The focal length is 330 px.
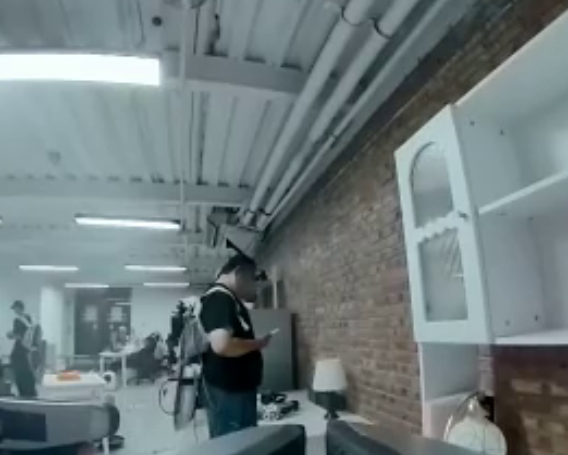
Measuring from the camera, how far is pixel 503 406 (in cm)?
86.5

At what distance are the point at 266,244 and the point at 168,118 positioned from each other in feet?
7.17

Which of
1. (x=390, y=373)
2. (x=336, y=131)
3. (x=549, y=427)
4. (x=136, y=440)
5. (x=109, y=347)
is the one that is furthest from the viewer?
(x=109, y=347)

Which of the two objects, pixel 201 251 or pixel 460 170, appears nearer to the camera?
pixel 460 170

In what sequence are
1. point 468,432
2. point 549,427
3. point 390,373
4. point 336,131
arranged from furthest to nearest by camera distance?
point 336,131, point 390,373, point 549,427, point 468,432

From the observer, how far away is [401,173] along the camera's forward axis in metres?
1.07

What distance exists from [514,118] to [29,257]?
16.009 ft

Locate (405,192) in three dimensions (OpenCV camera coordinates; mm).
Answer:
(398, -120, 1034)

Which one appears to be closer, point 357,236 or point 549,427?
point 549,427

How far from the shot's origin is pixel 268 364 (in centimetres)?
284.3

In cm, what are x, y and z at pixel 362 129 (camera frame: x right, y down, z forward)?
(49.8, -64.2, 206.3)

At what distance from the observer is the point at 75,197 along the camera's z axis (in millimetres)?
3353

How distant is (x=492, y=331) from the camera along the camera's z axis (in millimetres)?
656

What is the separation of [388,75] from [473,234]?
1234 millimetres

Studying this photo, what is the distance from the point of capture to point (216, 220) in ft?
13.55

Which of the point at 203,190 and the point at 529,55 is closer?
the point at 529,55

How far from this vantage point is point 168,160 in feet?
10.45

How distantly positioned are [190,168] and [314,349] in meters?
2.17

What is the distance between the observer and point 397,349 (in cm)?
152.2

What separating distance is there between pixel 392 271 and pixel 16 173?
3.89m

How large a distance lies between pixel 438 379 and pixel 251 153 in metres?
2.65

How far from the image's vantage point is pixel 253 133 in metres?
2.81

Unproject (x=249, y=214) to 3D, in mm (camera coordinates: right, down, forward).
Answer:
(-385, -146, 3630)
